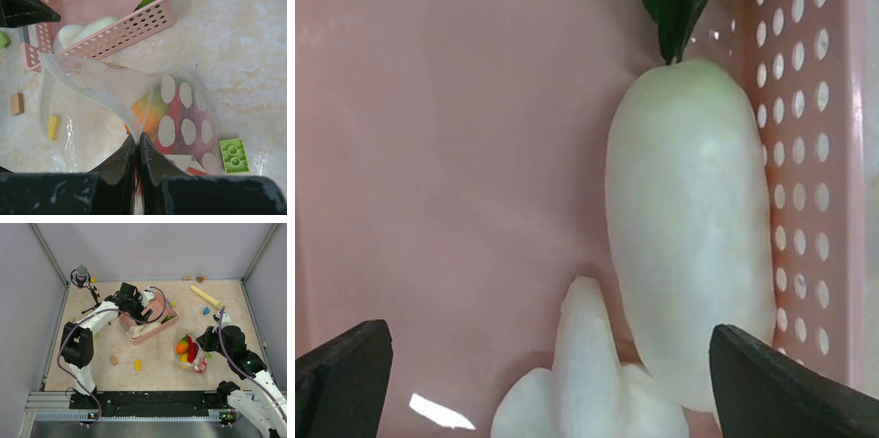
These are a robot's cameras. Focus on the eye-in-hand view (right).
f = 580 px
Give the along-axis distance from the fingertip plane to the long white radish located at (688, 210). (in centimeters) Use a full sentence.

Depth-wise, along the approach, the long white radish located at (688, 210) lies in front of the fingers by 5.7 centimeters.

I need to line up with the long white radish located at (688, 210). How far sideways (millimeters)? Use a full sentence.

In the left-right direction, the long white radish located at (688, 210) is displaced from the claw by 47 millimeters to the right.

